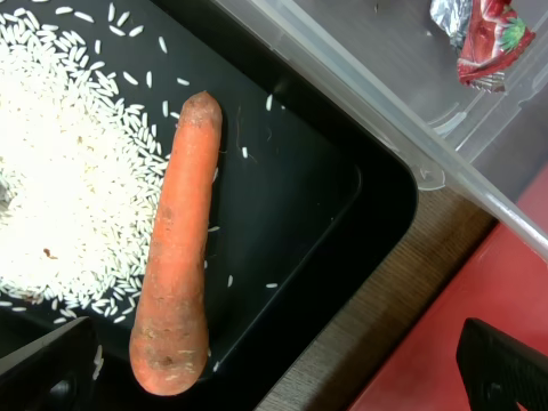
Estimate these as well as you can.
Q: Quick one: the surface at column 335, row 185 nearer the lens than the carrot at column 178, row 251?
A: nope
Q: When you look at this picture and think about how far things are from the camera, which would you say is nearer, the surface at column 13, row 322 or the surface at column 427, row 246? Tell me briefly.
A: The surface at column 13, row 322, by the look of it.
Q: Would you say the surface at column 133, row 250 or the surface at column 10, row 26 is farther from the camera? Tell me briefly.
A: The surface at column 133, row 250 is deeper.
Q: In this picture, how far from the camera is the surface at column 219, row 282 (cm)? Tell me briefly.
A: It's about 20.4 cm away.
Q: Could you work out the distance between the carrot at column 178, row 251 and the surface at column 219, row 282 (cm)? Tell me briefly.
A: Roughly 4.5 cm in a straight line.
Q: What's the camera's distance to the surface at column 75, row 137 (cm)? Tell me briefly.
A: Close to 16.6 cm.
